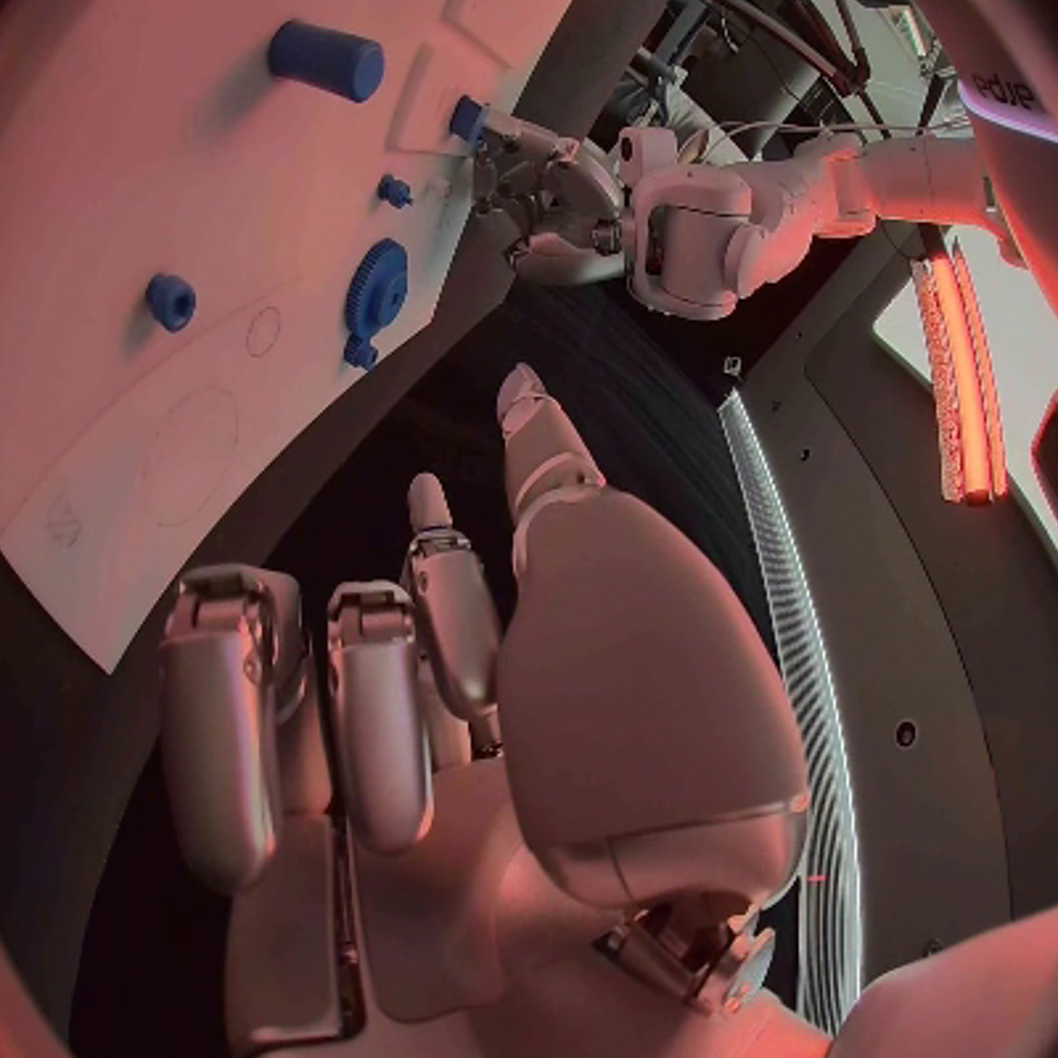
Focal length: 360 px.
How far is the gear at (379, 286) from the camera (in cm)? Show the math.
Physical size ≈ 7.8 cm
Edges: (349, 362), (397, 244)
Apparent size = √((397 − 349)² + (362 − 244)²) = 127 px
Distance = focal length × physical size / apparent size = 360 × 7.8 / 127 = 22.1 cm
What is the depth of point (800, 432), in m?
1.806
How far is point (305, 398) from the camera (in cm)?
21.6
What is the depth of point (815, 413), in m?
1.741
